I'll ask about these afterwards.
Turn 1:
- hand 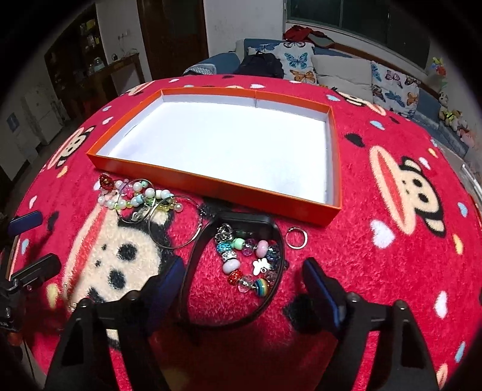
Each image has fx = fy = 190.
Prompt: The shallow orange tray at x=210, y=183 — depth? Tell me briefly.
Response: Depth: 14.5 centimetres.

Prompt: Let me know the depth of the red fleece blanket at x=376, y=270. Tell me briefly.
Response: Close to 12.2 centimetres.

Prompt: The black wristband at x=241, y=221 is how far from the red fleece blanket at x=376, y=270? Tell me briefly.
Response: It comes to 12.5 centimetres.

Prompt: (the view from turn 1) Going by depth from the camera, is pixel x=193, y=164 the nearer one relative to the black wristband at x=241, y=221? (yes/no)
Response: no

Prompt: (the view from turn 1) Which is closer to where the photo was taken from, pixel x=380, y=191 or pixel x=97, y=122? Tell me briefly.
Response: pixel x=380, y=191

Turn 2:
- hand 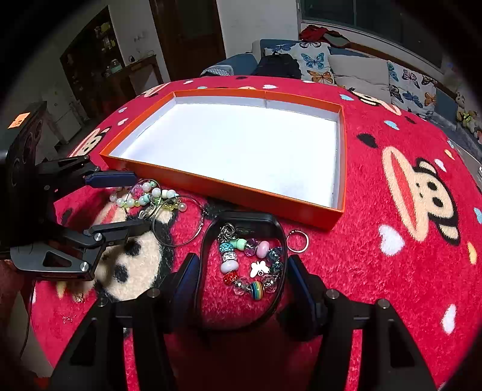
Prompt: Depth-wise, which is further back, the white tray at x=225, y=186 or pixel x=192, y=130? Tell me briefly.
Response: Pixel x=192, y=130.

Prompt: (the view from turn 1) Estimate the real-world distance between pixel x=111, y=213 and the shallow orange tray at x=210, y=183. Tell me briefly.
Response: Best guess: 11.5 centimetres.

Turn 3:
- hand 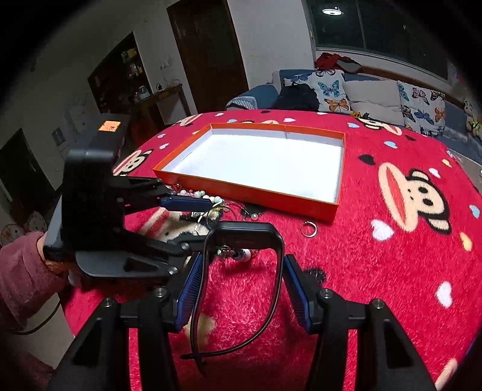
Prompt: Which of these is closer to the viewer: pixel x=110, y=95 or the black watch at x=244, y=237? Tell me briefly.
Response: The nearer one is the black watch at x=244, y=237.

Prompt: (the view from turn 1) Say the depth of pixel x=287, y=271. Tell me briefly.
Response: Approximately 13.0 centimetres.

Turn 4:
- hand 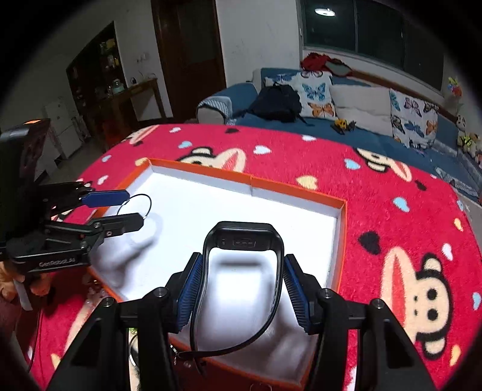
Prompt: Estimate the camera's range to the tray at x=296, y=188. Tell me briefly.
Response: 20.3 centimetres, roughly.

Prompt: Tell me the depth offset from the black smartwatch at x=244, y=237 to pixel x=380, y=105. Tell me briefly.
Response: Just about 91.4 centimetres.

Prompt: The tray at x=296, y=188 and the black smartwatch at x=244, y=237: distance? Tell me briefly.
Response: 10.4 centimetres

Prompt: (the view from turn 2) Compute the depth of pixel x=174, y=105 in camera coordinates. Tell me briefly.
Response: I'd estimate 30.5 centimetres.

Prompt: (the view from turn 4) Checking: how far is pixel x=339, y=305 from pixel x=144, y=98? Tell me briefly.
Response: I'd say 300.5 centimetres.

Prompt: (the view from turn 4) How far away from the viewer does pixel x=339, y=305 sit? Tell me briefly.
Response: That's 6.3 centimetres.

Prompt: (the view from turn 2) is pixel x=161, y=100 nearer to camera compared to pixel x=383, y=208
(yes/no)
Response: no

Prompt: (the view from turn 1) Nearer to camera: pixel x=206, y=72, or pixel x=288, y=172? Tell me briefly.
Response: Looks like pixel x=288, y=172.

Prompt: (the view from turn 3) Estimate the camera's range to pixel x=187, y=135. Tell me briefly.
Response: Somewhere near 48.8 centimetres.

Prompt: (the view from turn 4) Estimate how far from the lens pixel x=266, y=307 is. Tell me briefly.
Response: 14.6 centimetres or so.

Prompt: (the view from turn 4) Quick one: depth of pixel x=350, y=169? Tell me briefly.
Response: Depth: 26.8 centimetres.

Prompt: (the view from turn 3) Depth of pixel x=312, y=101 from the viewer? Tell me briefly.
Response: Depth: 121.5 centimetres.

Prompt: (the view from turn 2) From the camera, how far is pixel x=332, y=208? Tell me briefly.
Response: Roughly 11.5 centimetres from the viewpoint.

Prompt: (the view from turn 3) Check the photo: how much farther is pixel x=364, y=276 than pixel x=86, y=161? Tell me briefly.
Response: About 7.5 centimetres further away.

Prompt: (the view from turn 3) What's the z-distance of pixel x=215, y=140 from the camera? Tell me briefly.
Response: Pixel x=215, y=140 sits about 39.4 centimetres away.

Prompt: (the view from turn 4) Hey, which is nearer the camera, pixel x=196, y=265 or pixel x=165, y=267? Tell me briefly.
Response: Pixel x=196, y=265 is closest.

